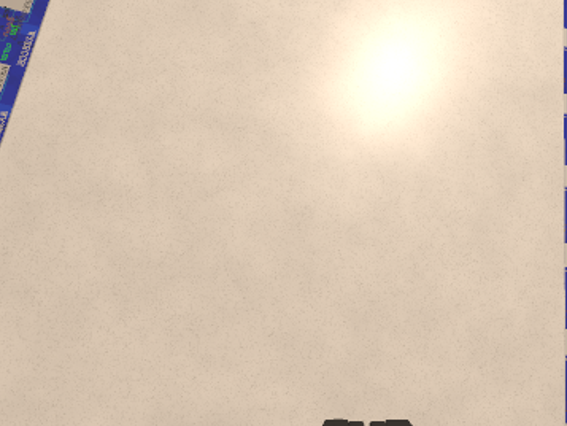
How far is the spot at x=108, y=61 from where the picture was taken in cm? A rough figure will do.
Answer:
61 cm
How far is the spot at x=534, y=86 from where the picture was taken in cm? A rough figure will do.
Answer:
69 cm
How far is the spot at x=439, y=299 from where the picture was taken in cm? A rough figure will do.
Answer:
58 cm
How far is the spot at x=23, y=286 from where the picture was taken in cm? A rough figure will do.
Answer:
52 cm
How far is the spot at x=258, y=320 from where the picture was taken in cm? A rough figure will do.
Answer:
54 cm
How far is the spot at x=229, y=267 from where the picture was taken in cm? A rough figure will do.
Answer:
56 cm
